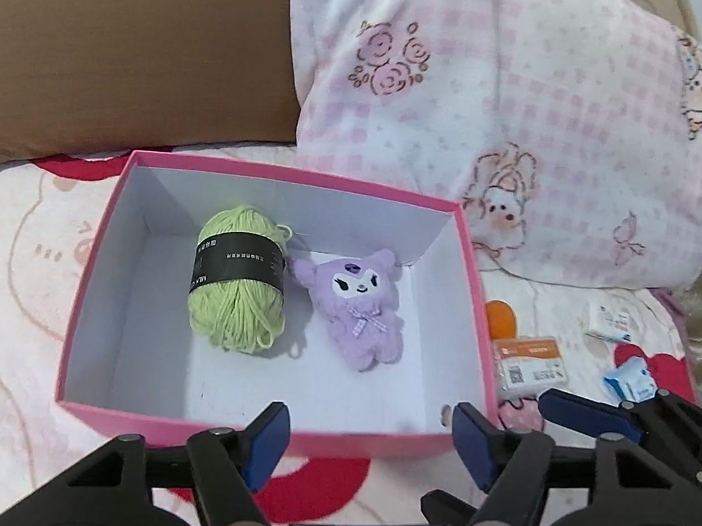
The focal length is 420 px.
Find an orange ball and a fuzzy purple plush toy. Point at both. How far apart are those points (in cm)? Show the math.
Orange ball: pixel (500, 315), depth ≈ 41.3 cm
Fuzzy purple plush toy: pixel (354, 292), depth ≈ 36.6 cm
Difference across the image ≈ 14.9 cm
Depth difference = 41.3 − 36.6 = 4.7 cm
Total distance = √(difference across the image² + depth difference²) = √(14.9² + 4.7²) = 15.6 cm
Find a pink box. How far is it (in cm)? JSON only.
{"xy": [135, 370], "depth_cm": 31.1}
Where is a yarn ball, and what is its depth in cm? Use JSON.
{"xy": [241, 315], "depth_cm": 30.2}
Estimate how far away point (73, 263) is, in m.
0.332
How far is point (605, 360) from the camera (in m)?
0.475
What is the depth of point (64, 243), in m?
0.335
